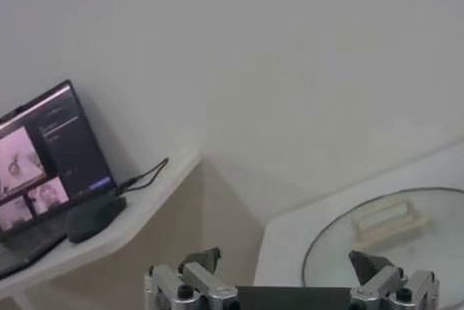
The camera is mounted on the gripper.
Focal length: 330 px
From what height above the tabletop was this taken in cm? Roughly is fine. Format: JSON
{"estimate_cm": 30}

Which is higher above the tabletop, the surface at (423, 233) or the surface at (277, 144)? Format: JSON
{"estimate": "surface at (277, 144)"}

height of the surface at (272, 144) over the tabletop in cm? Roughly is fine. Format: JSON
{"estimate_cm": 15}

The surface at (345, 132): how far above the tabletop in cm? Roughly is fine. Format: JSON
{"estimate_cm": 11}

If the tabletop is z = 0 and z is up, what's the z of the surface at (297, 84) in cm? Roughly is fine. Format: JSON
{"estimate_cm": 23}

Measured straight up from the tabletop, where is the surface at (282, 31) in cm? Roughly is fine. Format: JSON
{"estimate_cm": 33}

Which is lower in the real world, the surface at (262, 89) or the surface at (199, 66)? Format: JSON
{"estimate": "surface at (262, 89)"}

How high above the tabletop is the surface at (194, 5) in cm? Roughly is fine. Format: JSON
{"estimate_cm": 44}

